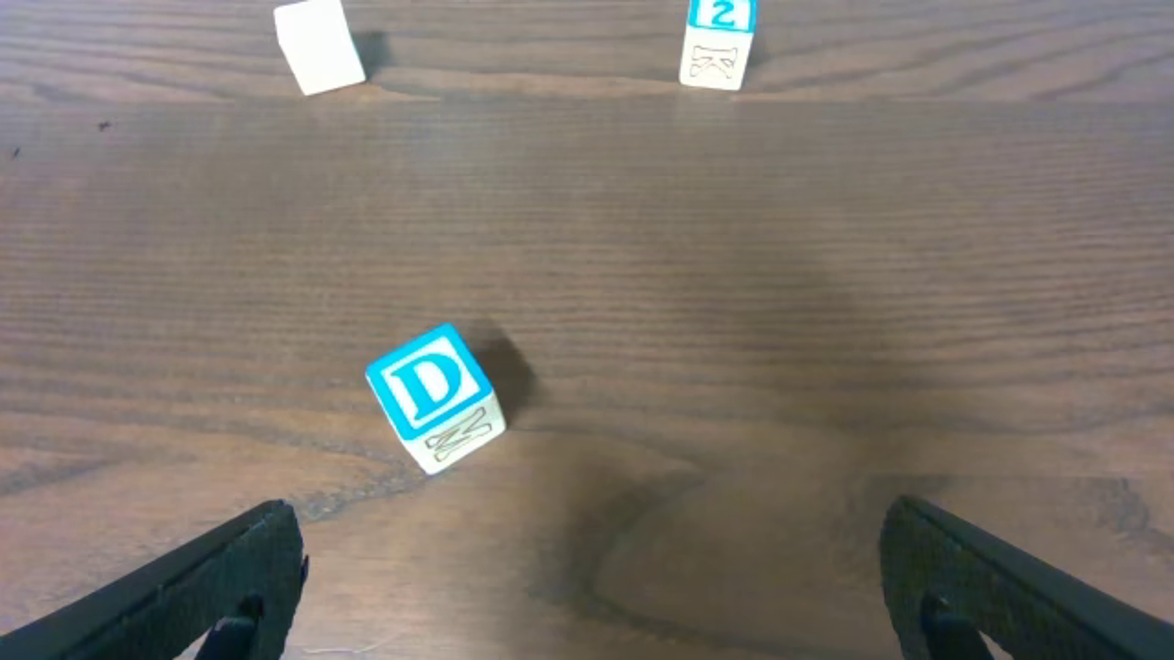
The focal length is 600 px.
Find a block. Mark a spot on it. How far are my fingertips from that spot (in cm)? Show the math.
Where the fingertips would meet: at (580, 546), depth: about 9.5 cm
Block: at (430, 384), depth: about 17.7 cm
Ahead = object depth - fingertip depth = 17.7 - 9.5 = 8.2 cm
Right of the fingertips: about -4.5 cm
Down from the fingertips: about -1.8 cm
Total distance = sqrt(ahead^2 + right^2 + down^2) = sqrt(8.2^2 + (-4.5)^2 + (-1.8)^2) = 9.5 cm
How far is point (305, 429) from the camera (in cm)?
20.2
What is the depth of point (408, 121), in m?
0.277
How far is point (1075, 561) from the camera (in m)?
0.176
